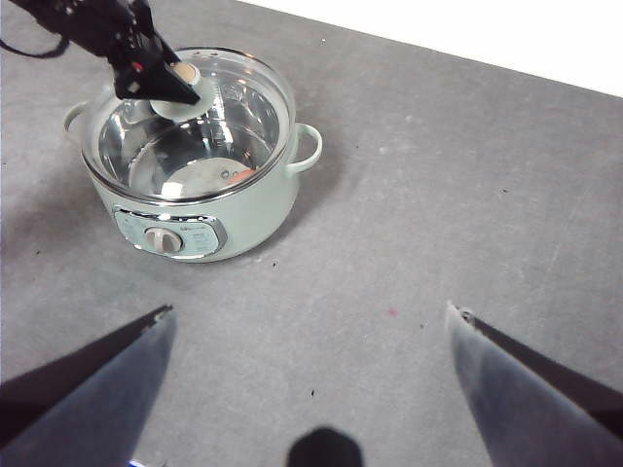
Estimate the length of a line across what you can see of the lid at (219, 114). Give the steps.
Actual size ≈ 23.5 cm
Endpoints: (102, 180), (283, 79)
Size in the image = √((283 - 102)² + (180 - 79)²) = 207 px
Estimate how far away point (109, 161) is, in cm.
51.2
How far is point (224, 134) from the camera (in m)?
0.602
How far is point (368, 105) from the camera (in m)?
0.718
